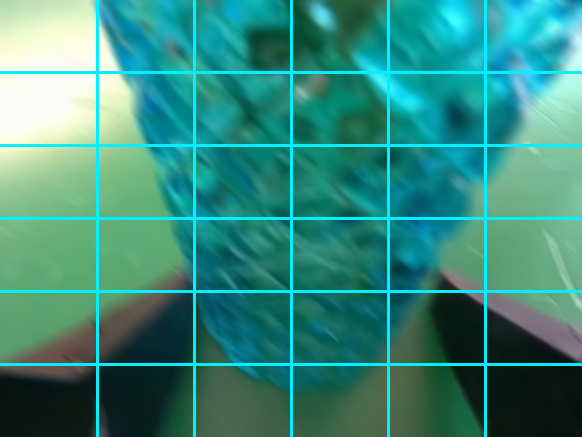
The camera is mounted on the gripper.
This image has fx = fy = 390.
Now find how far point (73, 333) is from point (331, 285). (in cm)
4.7 cm
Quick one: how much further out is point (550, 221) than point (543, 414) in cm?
7.0 cm
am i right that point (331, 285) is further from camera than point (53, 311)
no
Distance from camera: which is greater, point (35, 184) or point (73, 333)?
point (35, 184)
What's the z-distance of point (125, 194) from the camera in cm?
13.5 cm
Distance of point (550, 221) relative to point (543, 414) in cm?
8.8 cm
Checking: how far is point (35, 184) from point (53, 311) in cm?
5.3 cm
